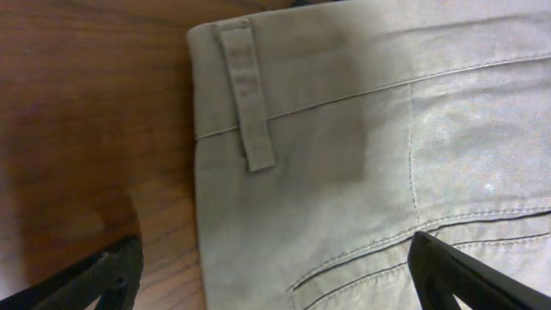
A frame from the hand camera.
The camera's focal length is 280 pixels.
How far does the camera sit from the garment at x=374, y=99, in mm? around 137 millimetres
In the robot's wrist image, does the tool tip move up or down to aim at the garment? up
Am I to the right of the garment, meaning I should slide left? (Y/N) N
